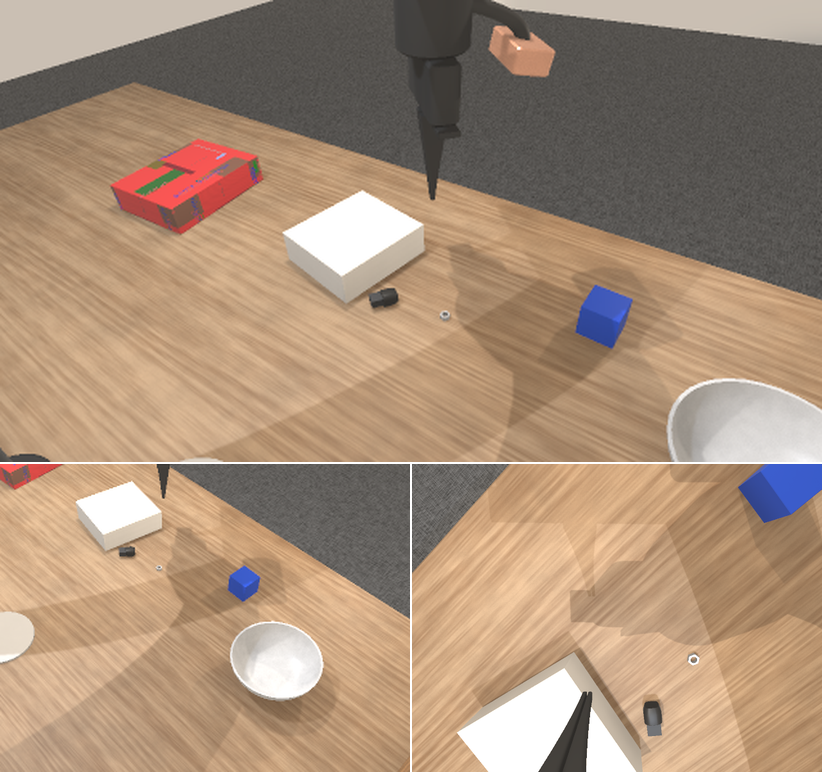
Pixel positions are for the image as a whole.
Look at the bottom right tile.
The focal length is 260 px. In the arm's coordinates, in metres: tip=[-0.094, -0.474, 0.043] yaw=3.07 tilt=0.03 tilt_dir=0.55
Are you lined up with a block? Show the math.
Block: pixel (781, 488)
Going straight down, the gripper lands at: (601, 647)
Gap right in the image ~ 0.134 m
Gap up in the image ~ 0.131 m
Image right, in the arm's axes = (cos(yaw), sin(yaw)) = (cos(3.07), sin(3.07)) = (-0.997, 0.072)
Image up, in the arm's axes = (-sin(yaw), cos(yaw)) = (-0.072, -0.997)
Move = gap right * image right + gap up * image up = 0.134 * (-0.997, 0.072) + 0.131 * (-0.072, -0.997) = (-0.143, -0.121) m
Target = tip + move = (-0.094, -0.474) + (-0.143, -0.121) = (-0.237, -0.595) m
Length of the move = sqrt((-0.143)**2 + (-0.121)**2) = 0.187 m
Lined up (within 0.02 m)? 0.187 >= 0.02, so no
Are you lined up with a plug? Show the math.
Plug: pixel (653, 718)
Going straight down, the gripper lands at: (601, 647)
Gap right in the image ~ 0.050 m
Gap up in the image ~ -0.065 m
Image right, in the arm's axes = (cos(yaw), sin(yaw)) = (cos(3.07), sin(3.07)) = (-0.997, 0.072)
Image up, in the arm's axes = (-sin(yaw), cos(yaw)) = (-0.072, -0.997)
Move = gap right * image right + gap up * image up = 0.050 * (-0.997, 0.072) + (-0.065) * (-0.072, -0.997) = (-0.045, 0.068) m
Target = tip + move = (-0.094, -0.474) + (-0.045, 0.068) = (-0.139, -0.406) m
Length of the move = sqrt((-0.045)**2 + 0.068**2) = 0.082 m
Lined up (within 0.02 m)? 0.082 >= 0.02, so no
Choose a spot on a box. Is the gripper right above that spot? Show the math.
Box: pixel (541, 720)
Going straight down, the gripper lands at: (601, 647)
Gap right in the image ~ -0.047 m
Gap up in the image ~ -0.052 m
Image right, in the arm's axes = (cos(yaw), sin(yaw)) = (cos(3.07), sin(3.07)) = (-0.997, 0.072)
Image up, in the arm's axes = (-sin(yaw), cos(yaw)) = (-0.072, -0.997)
Move = gap right * image right + gap up * image up = -0.047 * (-0.997, 0.072) + (-0.052) * (-0.072, -0.997) = (0.051, 0.048) m
Target = tip + move = (-0.094, -0.474) + (0.051, 0.048) = (-0.043, -0.426) m
Length of the move = sqrt(0.051**2 + 0.048**2) = 0.070 m
Lined up (within 0.02 m)? 0.070 >= 0.02, so no
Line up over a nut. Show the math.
Nut: pixel (695, 661)
Going straight down, the gripper lands at: (601, 647)
Gap right in the image ~ 0.090 m
Gap up in the image ~ -0.013 m
Image right, in the arm's axes = (cos(yaw), sin(yaw)) = (cos(3.07), sin(3.07)) = (-0.997, 0.072)
Image up, in the arm's axes = (-sin(yaw), cos(yaw)) = (-0.072, -0.997)
Move = gap right * image right + gap up * image up = 0.090 * (-0.997, 0.072) + (-0.013) * (-0.072, -0.997) = (-0.089, 0.019) m
Target = tip + move = (-0.094, -0.474) + (-0.089, 0.019) = (-0.183, -0.455) m
Length of the move = sqrt((-0.089)**2 + 0.019**2) = 0.091 m
Lined up before moving (within 0.02 m)? 0.091 >= 0.02, so no
